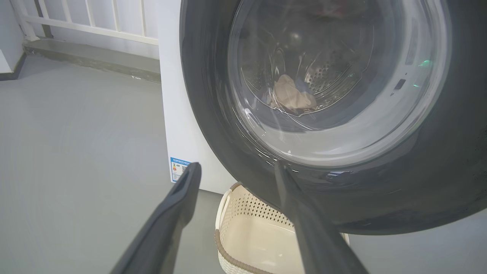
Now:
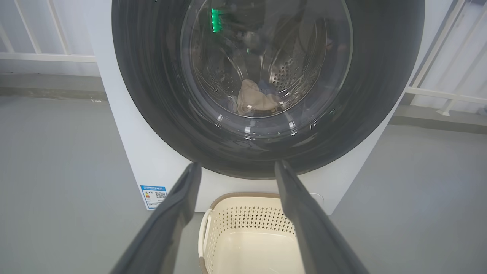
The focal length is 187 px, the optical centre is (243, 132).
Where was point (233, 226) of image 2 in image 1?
[247, 212]
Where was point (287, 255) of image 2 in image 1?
[293, 249]
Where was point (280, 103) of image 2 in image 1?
[313, 103]
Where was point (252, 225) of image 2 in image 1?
[265, 215]
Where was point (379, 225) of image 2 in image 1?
[390, 241]
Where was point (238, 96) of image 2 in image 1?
[273, 89]
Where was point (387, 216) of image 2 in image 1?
[399, 235]
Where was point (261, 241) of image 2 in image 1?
[271, 232]
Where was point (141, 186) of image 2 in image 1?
[171, 159]
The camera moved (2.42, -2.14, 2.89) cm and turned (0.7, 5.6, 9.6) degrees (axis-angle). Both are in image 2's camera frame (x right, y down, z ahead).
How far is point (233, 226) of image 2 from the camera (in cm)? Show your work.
In image 1: (247, 212)
Lens distortion: small
Without the rotation = (247, 212) rotated by (-0.7, -5.6, -9.6) degrees = (242, 214)
Shift in y = 214 − 226 = -12 px
Pixels from centre = 214 − 132 = 82 px
Depth = (focal length × move down − pixels from centre × move ahead) ÷ shift = (187 × (-2.14) − 82 × 2.89) ÷ (-12) = (-400.18 − 236.98) ÷ (-12) = -637.16 ÷ (-12) = 53.1 cm
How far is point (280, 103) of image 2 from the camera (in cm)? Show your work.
In image 1: (313, 103)
Lens distortion: small
Without the rotation = (313, 103) rotated by (-0.7, -5.6, -9.6) degrees = (287, 97)
Shift in x = 287 − 280 = 7 px, too small to triangulate
Depth ≈ 44.8 cm
